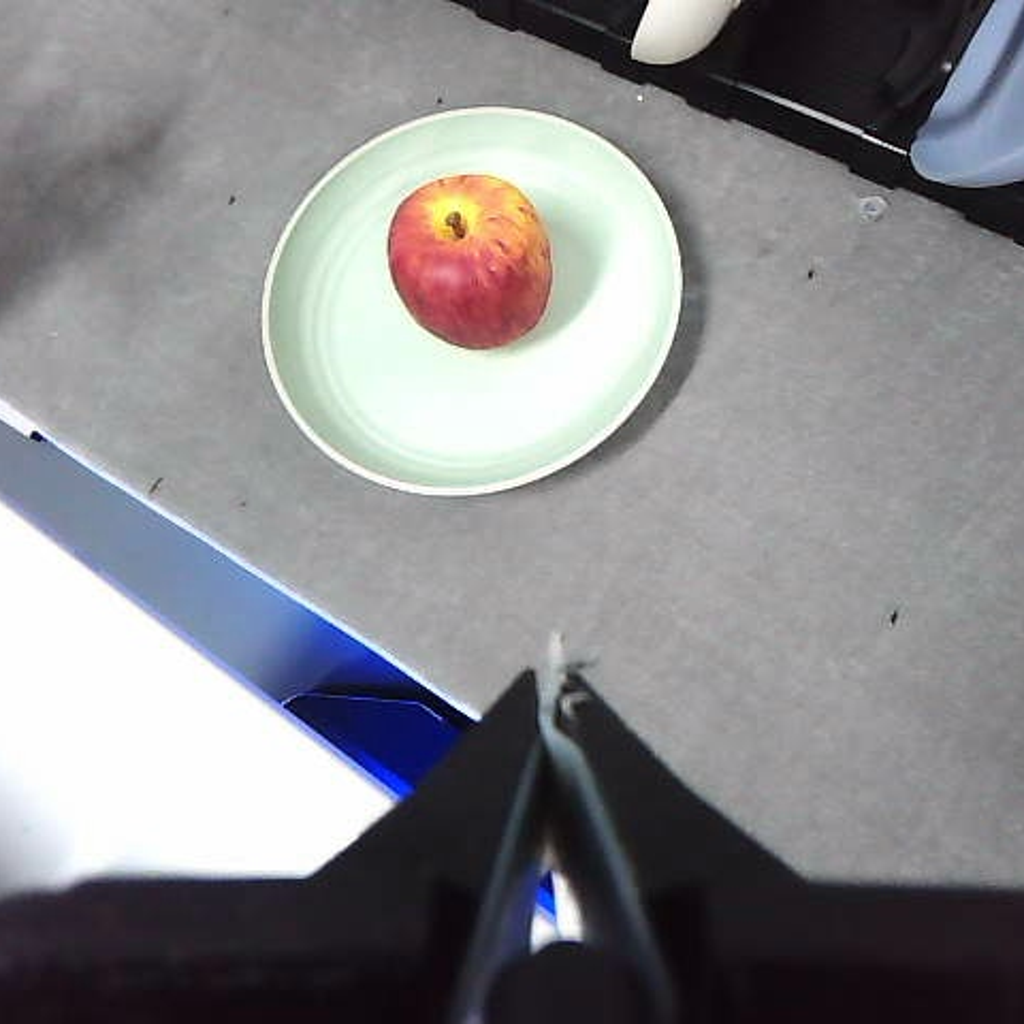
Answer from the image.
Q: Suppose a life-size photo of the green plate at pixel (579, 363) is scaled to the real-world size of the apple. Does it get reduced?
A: yes
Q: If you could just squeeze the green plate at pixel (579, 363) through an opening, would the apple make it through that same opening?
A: yes
